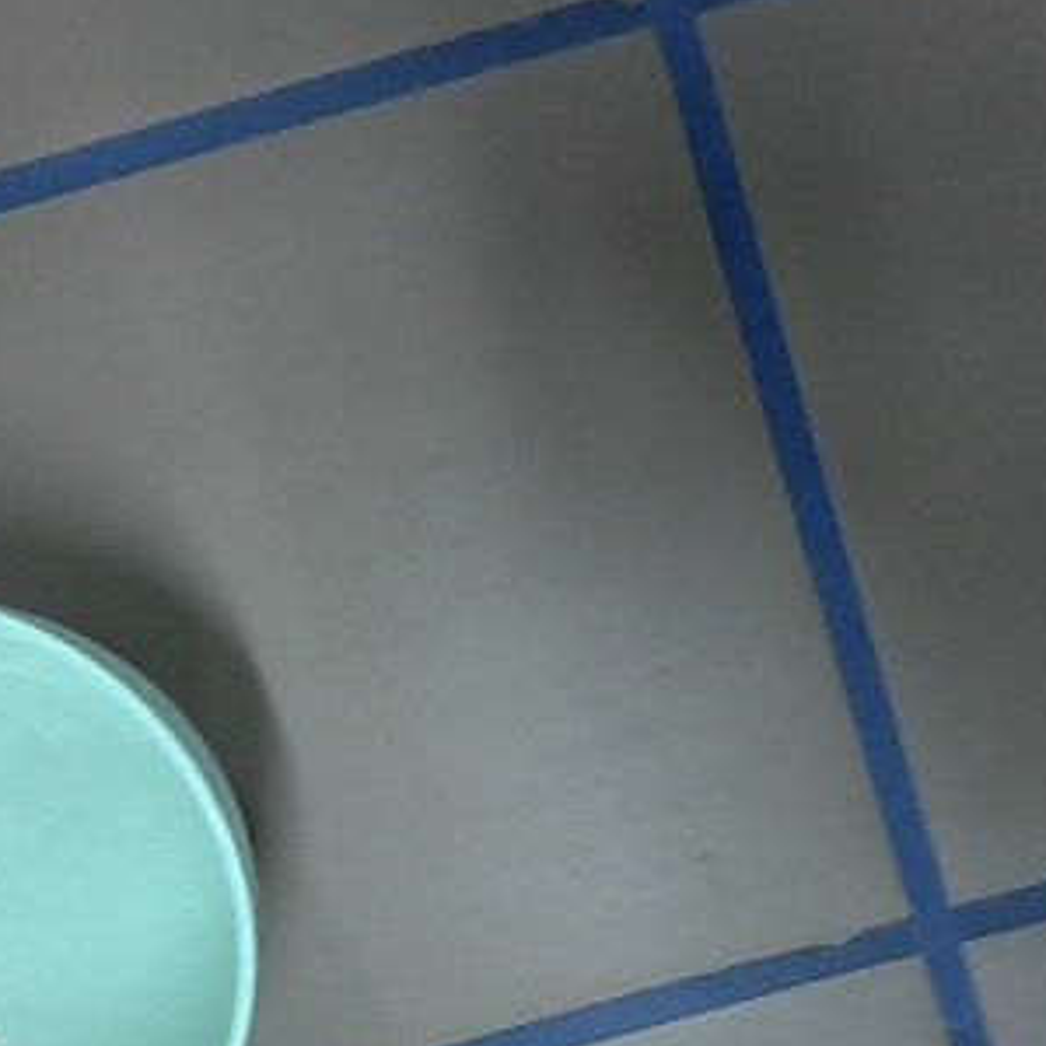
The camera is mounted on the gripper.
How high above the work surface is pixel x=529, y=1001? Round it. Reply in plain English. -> It's 0 inches up.
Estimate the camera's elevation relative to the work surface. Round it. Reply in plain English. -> The camera is at 15 inches.
